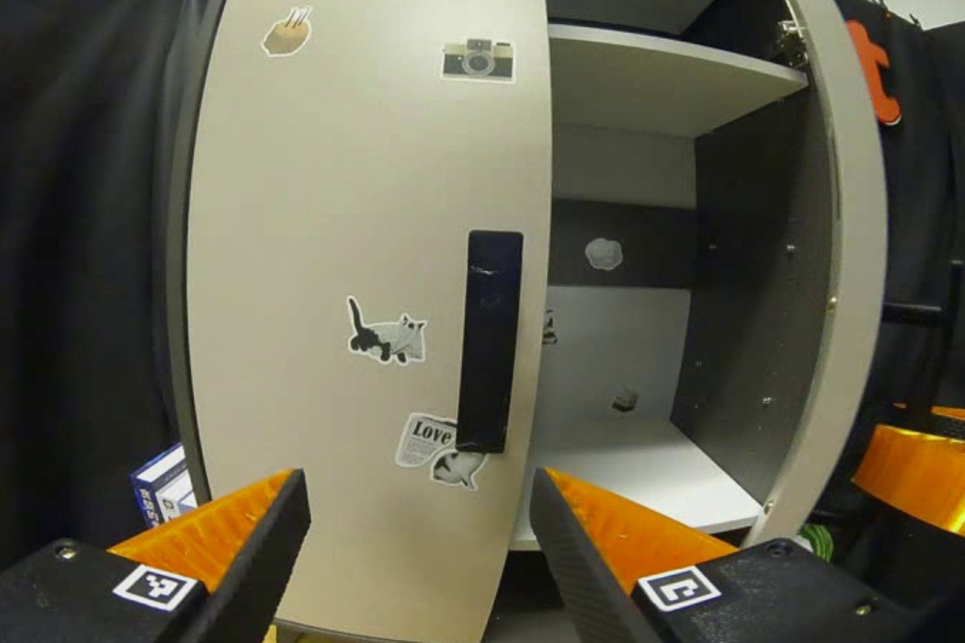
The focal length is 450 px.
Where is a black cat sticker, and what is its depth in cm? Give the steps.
Pixel: (388, 340)
Opposite edges: (351, 325), (424, 348)
Size in the image = sqrt((424 - 351)^2 + (348 - 325)^2) = 77 px
Physical size: about 4.9 cm
Depth = focal length * physical size / size in the image = 450 * 4.9 / 77 = 28.6 cm
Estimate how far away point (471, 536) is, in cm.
29.3
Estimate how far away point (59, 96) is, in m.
0.477
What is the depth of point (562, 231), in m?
0.541
